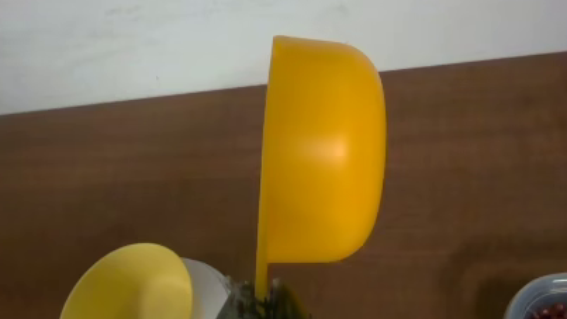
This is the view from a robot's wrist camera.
Could you estimate how far the surface at x=320, y=117 is from the camera? No need to be exact.

~4 in.

So how far is the surface at x=66, y=229 from the surface at x=221, y=33? No need to be exact.

~12 in.

Report the depth value at the surface at x=109, y=205. No need to be exact.

~22 in.

Is it more than 3 in from the camera to the surface at x=306, y=103? Return a boolean.

True

Compared with the surface at x=317, y=273, is the surface at x=66, y=229 closer to the camera? Return a boolean.

False

Give me the difference in range between the surface at x=221, y=33 and the surface at x=346, y=172, the first being farther. No need to be exact.

~18 in.

Estimate the true distance between the surface at x=317, y=273 and the surface at x=346, y=172. No need to be exact.

~14 in.

